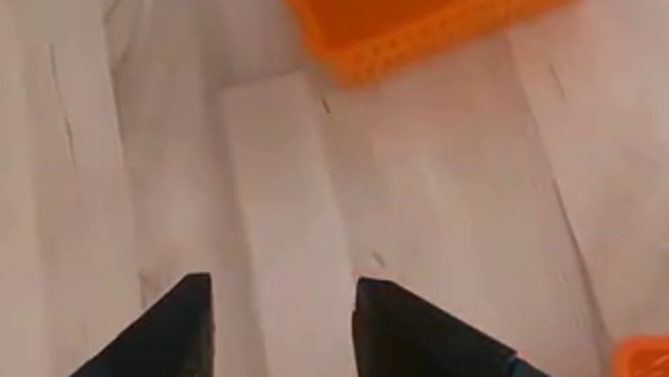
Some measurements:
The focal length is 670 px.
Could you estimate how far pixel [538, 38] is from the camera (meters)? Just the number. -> 0.322
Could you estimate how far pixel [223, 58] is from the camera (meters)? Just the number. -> 0.320
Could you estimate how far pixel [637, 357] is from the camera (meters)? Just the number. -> 0.242
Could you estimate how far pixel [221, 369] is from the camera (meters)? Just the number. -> 0.281
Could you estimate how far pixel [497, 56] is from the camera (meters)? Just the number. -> 0.320
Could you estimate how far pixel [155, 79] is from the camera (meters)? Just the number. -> 0.317
